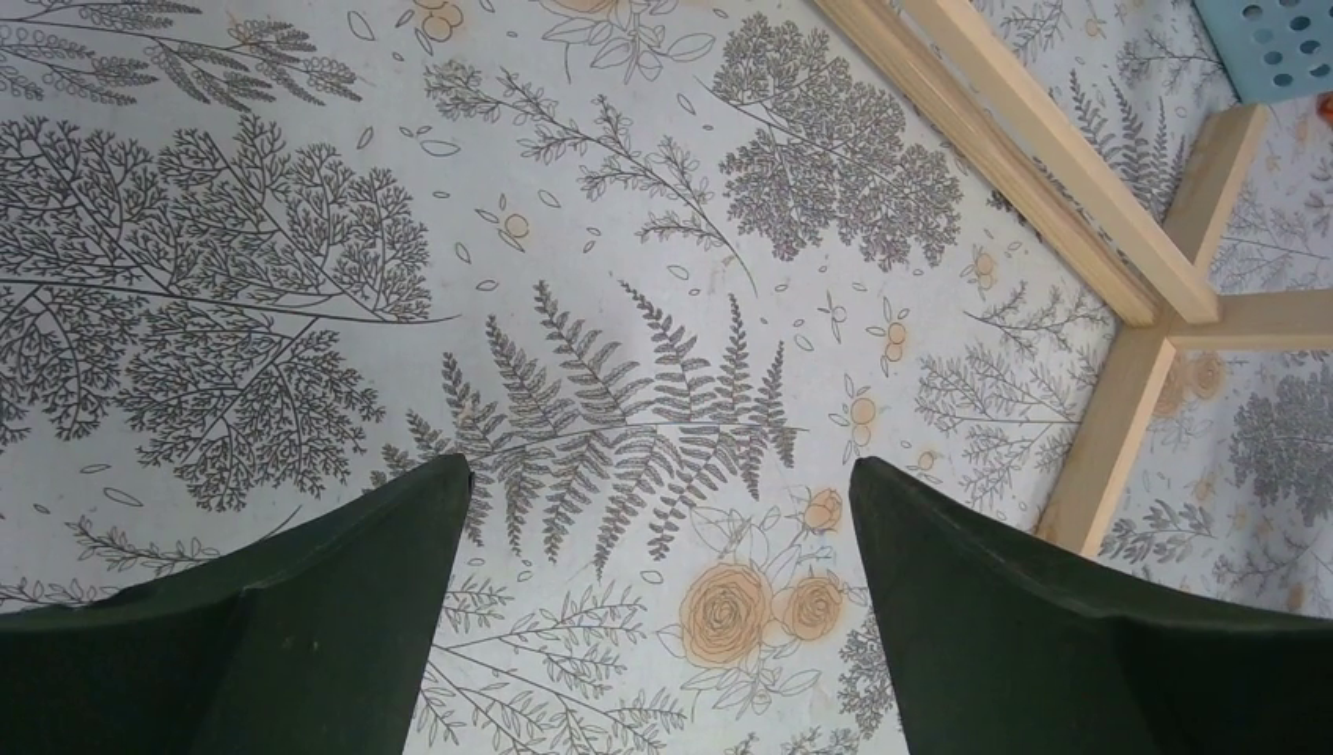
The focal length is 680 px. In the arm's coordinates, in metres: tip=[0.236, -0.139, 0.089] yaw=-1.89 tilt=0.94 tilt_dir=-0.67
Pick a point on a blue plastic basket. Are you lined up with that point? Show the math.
Blue plastic basket: at (1270, 35)
Where the gripper would land if it went straight down: (556, 437)
Offset right in the image ≈ 0.391 m
Offset up in the image ≈ 0.207 m
Image right, in the arm's axes = (cos(yaw), sin(yaw)) = (cos(-1.89), sin(-1.89)) = (-0.314, -0.949)
Image up, in the arm's axes = (-sin(yaw), cos(yaw)) = (0.949, -0.314)
Move = offset right × image right + offset up × image up = 0.391 × (-0.314, -0.949) + 0.207 × (0.949, -0.314) = (0.074, -0.436) m
Target = tip + move = (0.236, -0.139) + (0.074, -0.436) = (0.310, -0.575) m
Length of the move = √(0.074² + (-0.436)²) = 0.442 m
Lined up (within 0.02 m)? 0.442 ≥ 0.02, so no
